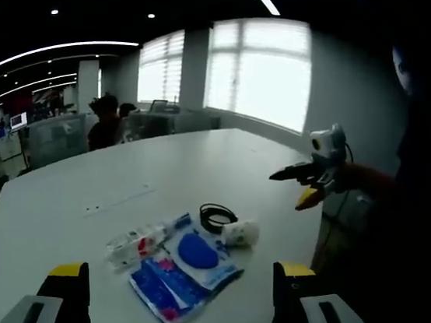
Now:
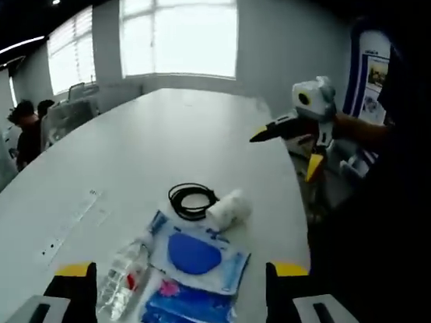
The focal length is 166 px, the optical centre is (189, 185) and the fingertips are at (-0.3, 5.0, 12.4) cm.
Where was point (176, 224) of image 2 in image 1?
[196, 228]
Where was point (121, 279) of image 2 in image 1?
[137, 238]
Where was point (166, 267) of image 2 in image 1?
[172, 251]
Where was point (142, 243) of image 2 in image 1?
[165, 228]
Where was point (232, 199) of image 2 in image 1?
[245, 222]
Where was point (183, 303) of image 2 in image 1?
[170, 278]
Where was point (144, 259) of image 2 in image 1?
[160, 236]
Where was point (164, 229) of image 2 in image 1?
[185, 228]
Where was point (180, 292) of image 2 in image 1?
[172, 270]
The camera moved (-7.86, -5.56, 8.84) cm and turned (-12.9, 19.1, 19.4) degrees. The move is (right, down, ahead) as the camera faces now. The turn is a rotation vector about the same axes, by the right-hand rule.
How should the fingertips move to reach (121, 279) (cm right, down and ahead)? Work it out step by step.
Same point in image 1: (137, 238)
Lens distortion: too large to triangulate
Estimated depth ≈ 22.1 cm
Right of the camera ≈ -10.9 cm
Down from the camera ≈ 15.0 cm
Offset = (right, down, depth) - fingertips = (-10.9, 15.0, 22.1) - (-0.3, 5.0, 12.4) = (-10.6, 10.0, 9.7) cm
Between the fingers? no
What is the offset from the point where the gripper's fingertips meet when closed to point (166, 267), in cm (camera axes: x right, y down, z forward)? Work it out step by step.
Same point in image 1: (172, 251)
Lens distortion: too large to triangulate
Estimated depth ≈ 28.2 cm
Right of the camera ≈ -4.2 cm
Down from the camera ≈ 15.2 cm
Offset = (right, down, depth) - fingertips = (-4.2, 15.2, 28.2) - (-0.3, 5.0, 12.4) = (-3.9, 10.2, 15.8) cm
Between the fingers? no
